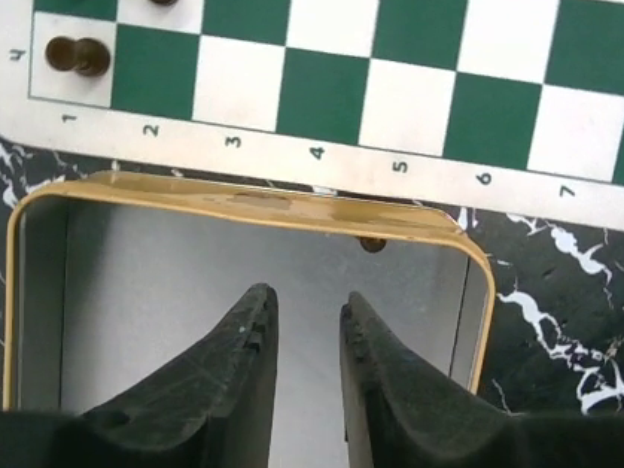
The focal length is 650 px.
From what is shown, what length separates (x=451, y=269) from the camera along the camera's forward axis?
0.943 ft

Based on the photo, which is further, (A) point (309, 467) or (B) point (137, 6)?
(A) point (309, 467)

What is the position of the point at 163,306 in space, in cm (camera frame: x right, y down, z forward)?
(-6.9, 3.3, 30.0)

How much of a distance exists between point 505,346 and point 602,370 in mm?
46

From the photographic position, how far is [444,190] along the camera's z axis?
0.922 ft

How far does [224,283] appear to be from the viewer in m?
0.296

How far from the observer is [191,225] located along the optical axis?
0.291 m

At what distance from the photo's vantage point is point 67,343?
12.03 inches

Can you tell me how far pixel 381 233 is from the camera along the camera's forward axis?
23.0cm

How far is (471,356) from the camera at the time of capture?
0.854 ft

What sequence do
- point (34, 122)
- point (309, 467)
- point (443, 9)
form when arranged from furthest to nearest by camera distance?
point (309, 467) → point (34, 122) → point (443, 9)

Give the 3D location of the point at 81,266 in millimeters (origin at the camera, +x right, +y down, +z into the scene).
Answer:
(-106, 15, 297)

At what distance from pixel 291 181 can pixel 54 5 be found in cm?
12.7

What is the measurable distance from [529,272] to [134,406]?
0.240 m

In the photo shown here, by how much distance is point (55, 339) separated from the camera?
11.71 inches

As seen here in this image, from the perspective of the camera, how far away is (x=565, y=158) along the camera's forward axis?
0.903ft

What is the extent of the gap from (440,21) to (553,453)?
25.5 cm

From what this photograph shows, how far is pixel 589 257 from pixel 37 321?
0.793 feet

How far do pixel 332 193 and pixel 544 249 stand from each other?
97 millimetres

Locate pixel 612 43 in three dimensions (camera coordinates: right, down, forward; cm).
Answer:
(12.5, -7.9, 26.4)

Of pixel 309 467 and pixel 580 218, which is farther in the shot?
pixel 309 467

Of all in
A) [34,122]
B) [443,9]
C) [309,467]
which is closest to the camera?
[443,9]
